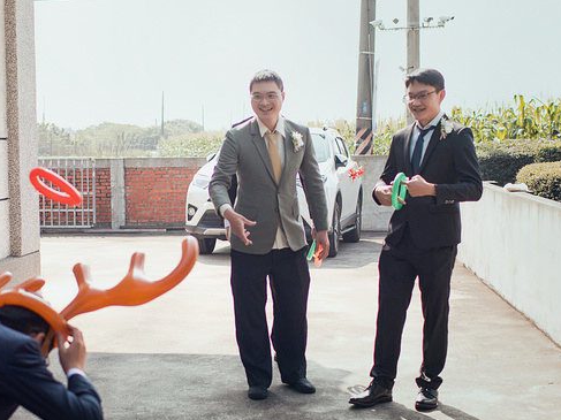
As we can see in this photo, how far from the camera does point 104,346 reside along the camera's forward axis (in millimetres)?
8077

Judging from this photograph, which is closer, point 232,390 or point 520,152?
point 232,390

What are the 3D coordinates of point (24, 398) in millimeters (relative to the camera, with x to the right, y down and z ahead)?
(-736, 545, 2689)

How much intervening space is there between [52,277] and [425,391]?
281 inches

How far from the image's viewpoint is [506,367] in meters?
7.35

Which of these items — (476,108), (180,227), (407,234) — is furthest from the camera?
(476,108)

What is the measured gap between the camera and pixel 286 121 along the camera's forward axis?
21.9 ft

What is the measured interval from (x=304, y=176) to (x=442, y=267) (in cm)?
119

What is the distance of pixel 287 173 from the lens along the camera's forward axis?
6.51m

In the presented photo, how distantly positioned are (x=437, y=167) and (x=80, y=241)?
11.9 metres

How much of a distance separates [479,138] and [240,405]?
17.0 meters

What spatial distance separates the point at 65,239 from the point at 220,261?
4.51 meters

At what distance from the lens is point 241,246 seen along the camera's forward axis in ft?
21.1

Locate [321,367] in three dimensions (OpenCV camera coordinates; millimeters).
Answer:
(316, 1210, 7376)

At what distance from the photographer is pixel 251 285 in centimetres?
651

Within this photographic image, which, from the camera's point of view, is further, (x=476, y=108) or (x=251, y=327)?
(x=476, y=108)

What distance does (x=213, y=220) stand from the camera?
14121 millimetres

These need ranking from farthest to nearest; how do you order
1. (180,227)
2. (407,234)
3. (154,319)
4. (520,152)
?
(180,227), (520,152), (154,319), (407,234)

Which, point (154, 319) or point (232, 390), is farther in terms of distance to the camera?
point (154, 319)

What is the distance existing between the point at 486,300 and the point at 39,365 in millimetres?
8231

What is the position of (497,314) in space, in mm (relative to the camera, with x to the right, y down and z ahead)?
(2097, 1028, 9595)

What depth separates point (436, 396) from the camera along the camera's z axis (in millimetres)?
6227

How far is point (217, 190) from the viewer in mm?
6382
